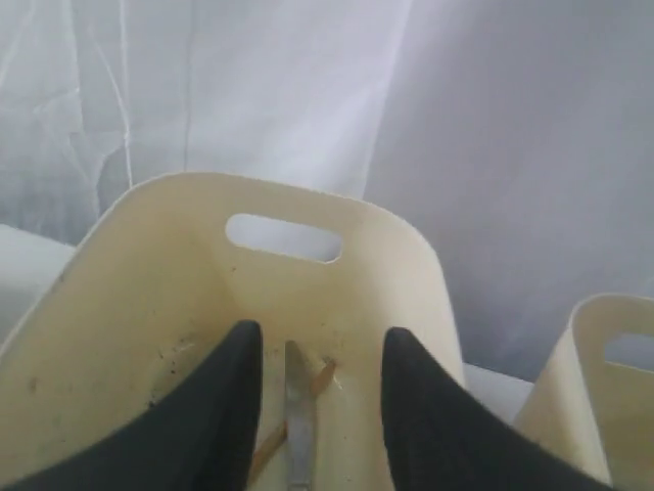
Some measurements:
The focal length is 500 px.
1. Which sideways direction, as seen in the image, moves the gripper toward the flat steel knife seen at (x=298, y=431)?
A: left
B: right
A
2. From the flat steel knife seen at (x=298, y=431), in which camera directions and by how much does the thin wooden chopstick seen at (x=325, y=373) lie? Left/right, up/down, forward/back please.
A: right by 2 centimeters, up by 3 centimeters and forward by 3 centimeters
B: right by 2 centimeters, down by 3 centimeters and forward by 3 centimeters
A
